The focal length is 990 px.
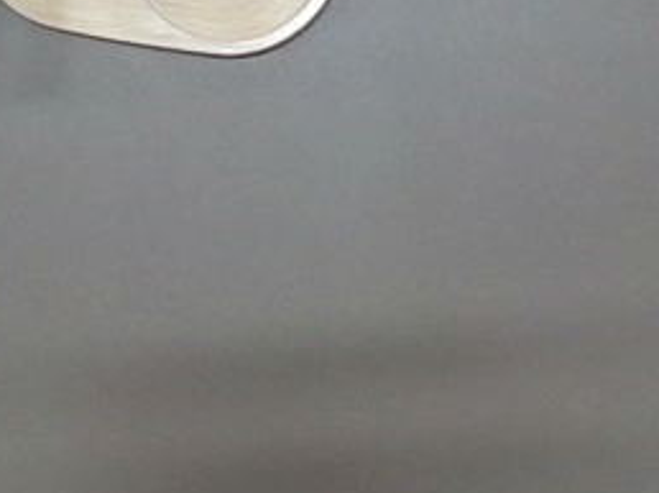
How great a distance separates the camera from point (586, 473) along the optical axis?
0.613 meters

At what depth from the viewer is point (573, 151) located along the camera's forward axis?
0.589 metres

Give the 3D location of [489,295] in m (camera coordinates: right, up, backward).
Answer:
(0.097, -0.030, -0.600)

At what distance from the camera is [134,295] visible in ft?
1.981

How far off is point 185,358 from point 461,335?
0.555 ft

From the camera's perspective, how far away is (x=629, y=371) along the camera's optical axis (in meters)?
0.604

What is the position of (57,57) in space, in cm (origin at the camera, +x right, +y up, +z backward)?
(-16.1, 11.2, -58.7)

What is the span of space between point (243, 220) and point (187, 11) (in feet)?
0.415

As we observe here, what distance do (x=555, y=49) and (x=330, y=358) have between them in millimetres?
228

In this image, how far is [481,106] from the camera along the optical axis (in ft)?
1.924

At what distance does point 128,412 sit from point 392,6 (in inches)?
11.54

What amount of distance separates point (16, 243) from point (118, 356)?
0.092 metres

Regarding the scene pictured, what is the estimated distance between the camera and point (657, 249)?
0.595 m

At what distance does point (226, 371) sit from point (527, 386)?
7.30 inches

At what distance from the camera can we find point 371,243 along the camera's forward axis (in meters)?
0.598

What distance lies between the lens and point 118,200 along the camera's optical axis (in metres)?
0.597

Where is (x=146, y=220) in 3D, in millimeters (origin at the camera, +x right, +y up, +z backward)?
(-110, 15, -598)

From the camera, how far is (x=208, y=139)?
592mm
